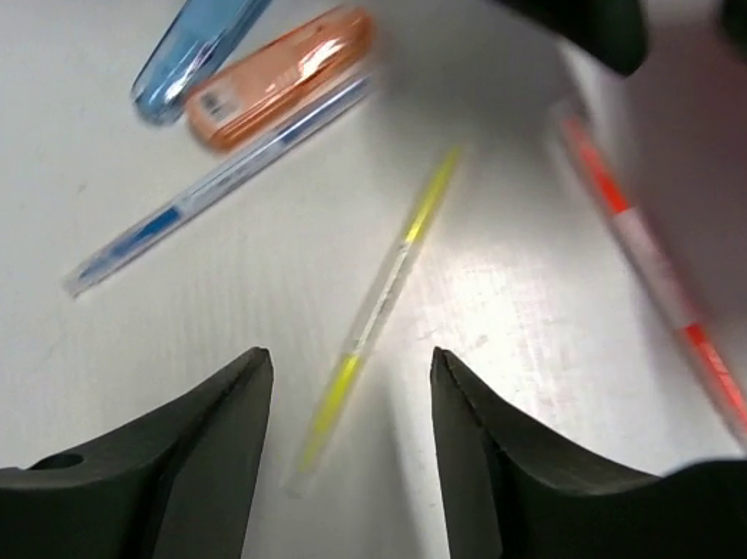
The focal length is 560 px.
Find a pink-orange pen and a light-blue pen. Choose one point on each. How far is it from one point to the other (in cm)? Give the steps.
Pink-orange pen: pixel (633, 231), depth ~ 21.5 cm
Light-blue pen: pixel (310, 119), depth ~ 23.0 cm
Difference across the image ~ 13.5 cm
Depth difference = 23.0 - 21.5 = 1.5 cm
Total distance = sqrt(difference across the image**2 + depth difference**2) = sqrt(13.5**2 + 1.5**2) = 13.6 cm
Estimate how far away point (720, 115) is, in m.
0.228
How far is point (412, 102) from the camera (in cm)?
23.2
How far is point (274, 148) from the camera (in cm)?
22.9
